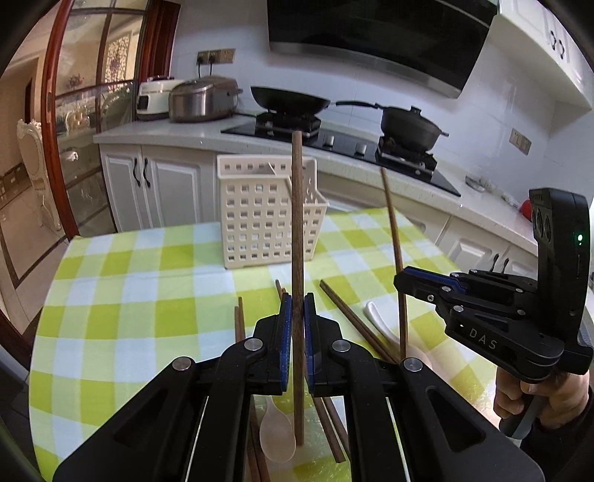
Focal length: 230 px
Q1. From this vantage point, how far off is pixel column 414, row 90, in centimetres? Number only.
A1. 80.0

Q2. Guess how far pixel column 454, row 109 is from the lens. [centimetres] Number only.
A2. 78.2

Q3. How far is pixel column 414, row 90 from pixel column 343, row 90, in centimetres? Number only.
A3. 35.1

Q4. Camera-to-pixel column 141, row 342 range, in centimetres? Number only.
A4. 20.3

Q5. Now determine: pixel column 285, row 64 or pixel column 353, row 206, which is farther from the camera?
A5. pixel column 285, row 64

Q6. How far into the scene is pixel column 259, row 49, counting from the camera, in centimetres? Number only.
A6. 84.2

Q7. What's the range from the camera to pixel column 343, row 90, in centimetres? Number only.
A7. 89.6

